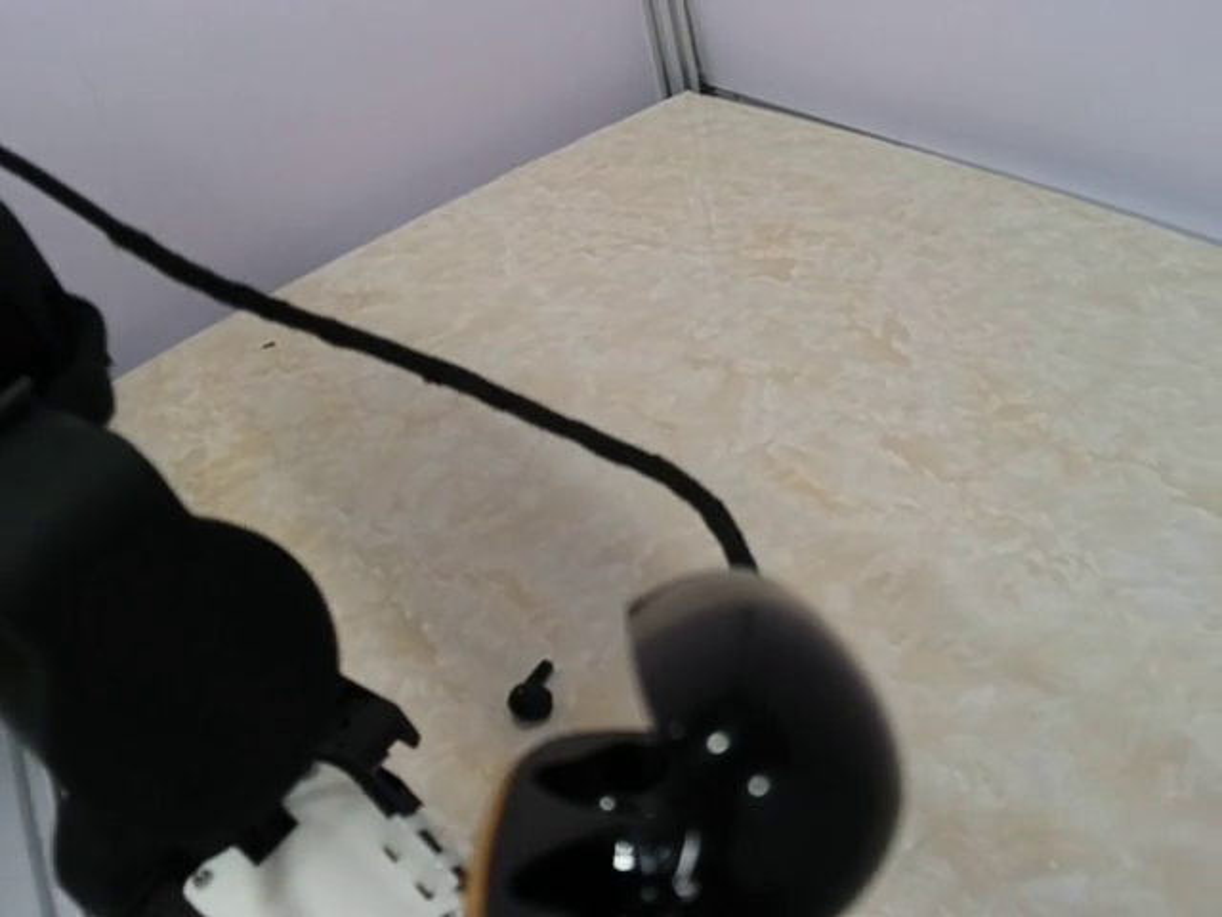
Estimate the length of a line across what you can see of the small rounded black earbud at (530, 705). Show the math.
True size ≈ 2.1 cm
Edge pixels: (530, 673), (530, 723)
Size in pixels = 723 − 673 = 50 px
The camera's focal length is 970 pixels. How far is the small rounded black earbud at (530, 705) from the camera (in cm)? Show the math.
Depth = focal length × true size ÷ size in pixels = 970 × 2.1 ÷ 50 = 40.7 cm
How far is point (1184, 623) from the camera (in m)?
0.354
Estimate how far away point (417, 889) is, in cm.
21.2
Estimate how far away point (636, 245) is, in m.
0.695
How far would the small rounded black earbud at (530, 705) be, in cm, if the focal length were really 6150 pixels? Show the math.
Depth = focal length × true size ÷ size in pixels = 6150 × 2.1 ÷ 50 = 258.3 cm
